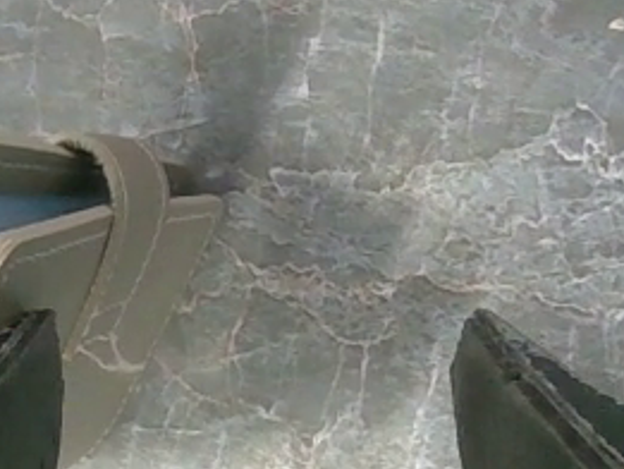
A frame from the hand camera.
The vector from the surface at (247,96) to the surface at (166,240) has a length of 4.1 cm.
The surface at (278,407) and the surface at (347,37) are 8.0 cm apart.
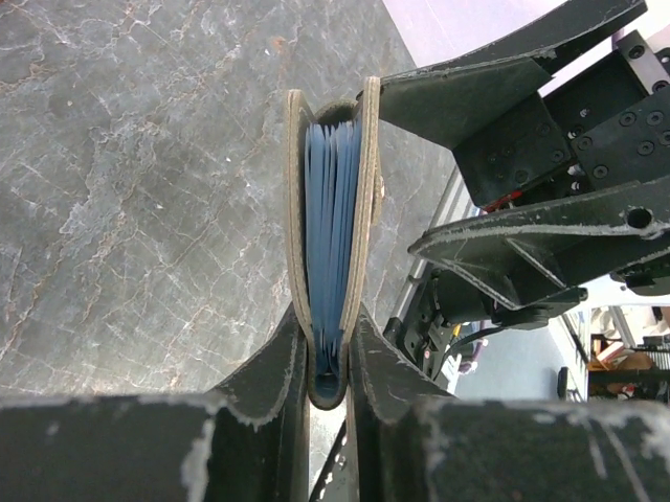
The vector from the surface at (224,42) to the surface at (69,264) has a length of 21.8 cm.
The surface at (25,52) and the surface at (562,450) are 30.7 cm apart.
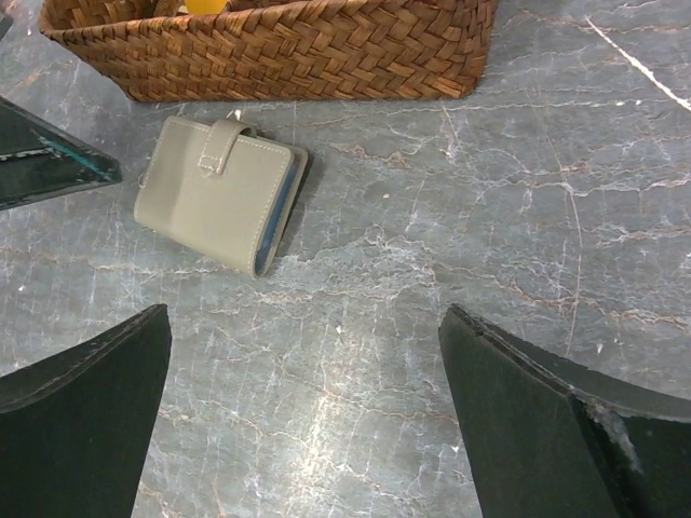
The vector from the surface at (26,217) to the surface at (343,37) has a length of 30.5 cm.
The surface at (146,273) and the surface at (457,486) are 22.3 cm apart.
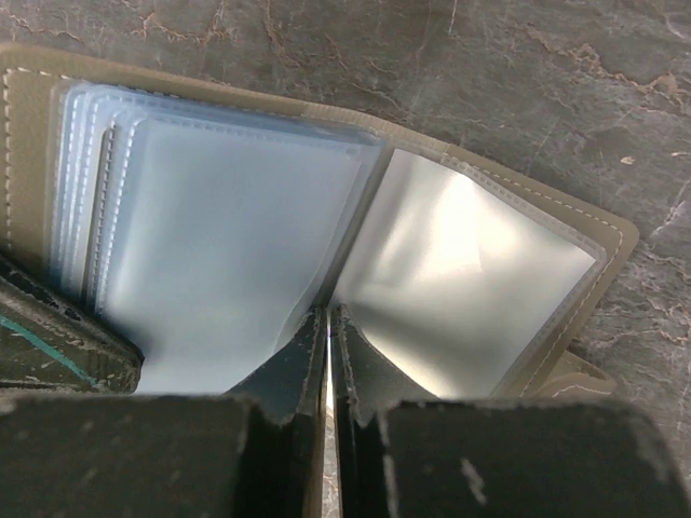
The vector from the surface at (649,312) to the surface at (649,257) has a length of 1.6 cm.
The surface at (374,114) and the surface at (505,301) are 7.6 cm apart.
